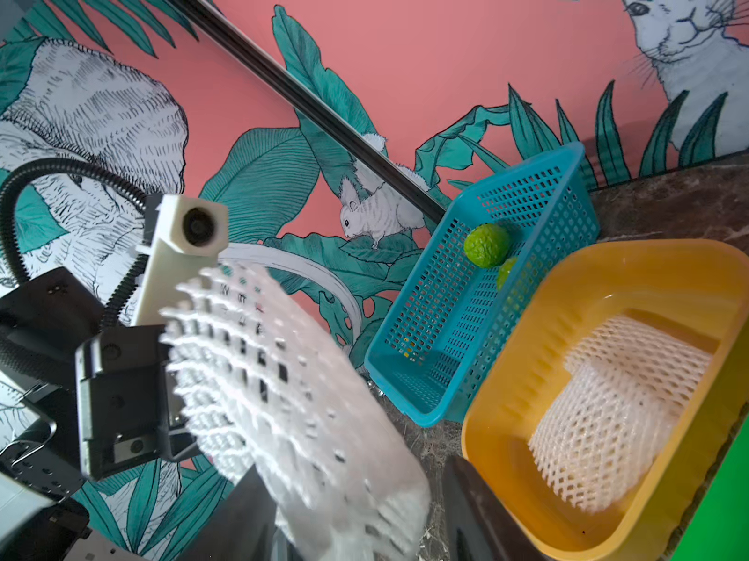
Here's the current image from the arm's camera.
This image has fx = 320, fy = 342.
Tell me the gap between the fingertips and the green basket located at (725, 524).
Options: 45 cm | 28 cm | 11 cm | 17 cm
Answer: 17 cm
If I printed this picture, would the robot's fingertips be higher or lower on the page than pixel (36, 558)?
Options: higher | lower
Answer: higher
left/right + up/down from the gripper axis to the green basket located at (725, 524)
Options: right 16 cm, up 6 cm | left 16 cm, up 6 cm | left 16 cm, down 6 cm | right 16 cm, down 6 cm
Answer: right 16 cm, down 6 cm
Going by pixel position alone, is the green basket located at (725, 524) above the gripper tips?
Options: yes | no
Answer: no
